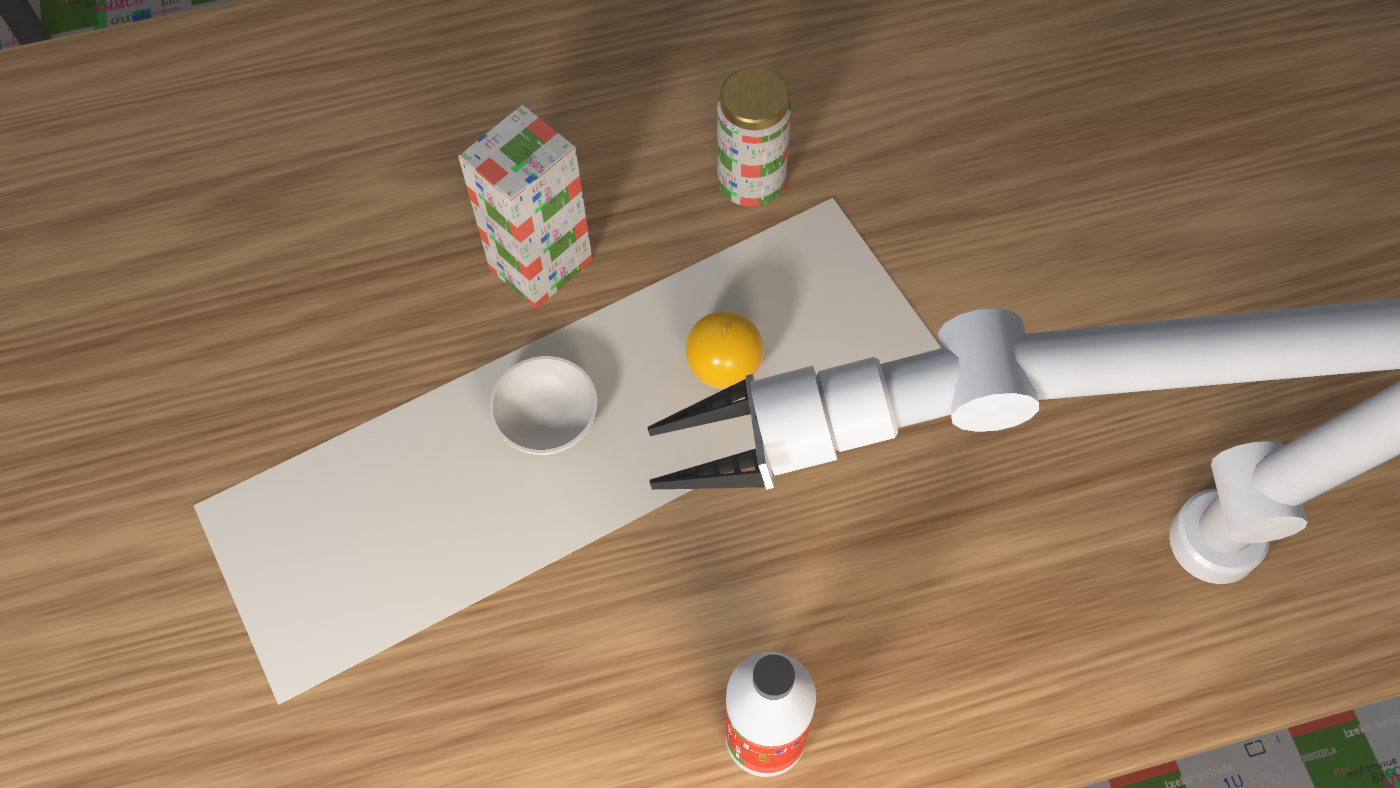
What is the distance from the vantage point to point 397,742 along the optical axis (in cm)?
117.6

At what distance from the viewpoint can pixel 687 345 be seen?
128.7 centimetres

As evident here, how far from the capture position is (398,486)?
1.277 metres

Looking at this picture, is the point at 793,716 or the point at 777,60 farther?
the point at 777,60

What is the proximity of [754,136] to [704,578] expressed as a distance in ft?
1.338

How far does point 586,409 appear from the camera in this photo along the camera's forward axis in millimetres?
1296

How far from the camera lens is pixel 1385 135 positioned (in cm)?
144.0

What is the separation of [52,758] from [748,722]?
59.4 cm

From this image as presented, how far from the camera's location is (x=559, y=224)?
1.284 m

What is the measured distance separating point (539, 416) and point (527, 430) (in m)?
0.018

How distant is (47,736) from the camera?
118.1 cm

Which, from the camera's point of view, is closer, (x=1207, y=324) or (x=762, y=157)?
(x=1207, y=324)

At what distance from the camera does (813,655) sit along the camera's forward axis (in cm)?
120.5

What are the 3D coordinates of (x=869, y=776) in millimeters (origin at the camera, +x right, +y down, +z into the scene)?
(140, 315, 1159)

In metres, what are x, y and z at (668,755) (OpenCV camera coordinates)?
(-0.026, 0.300, 1.168)

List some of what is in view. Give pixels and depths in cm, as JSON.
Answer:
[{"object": "bowl", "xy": [543, 405], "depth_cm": 130.7}, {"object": "bottle", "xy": [768, 713], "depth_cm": 102.4}]

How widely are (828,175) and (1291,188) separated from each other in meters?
0.464

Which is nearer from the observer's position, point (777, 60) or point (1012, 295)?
point (1012, 295)
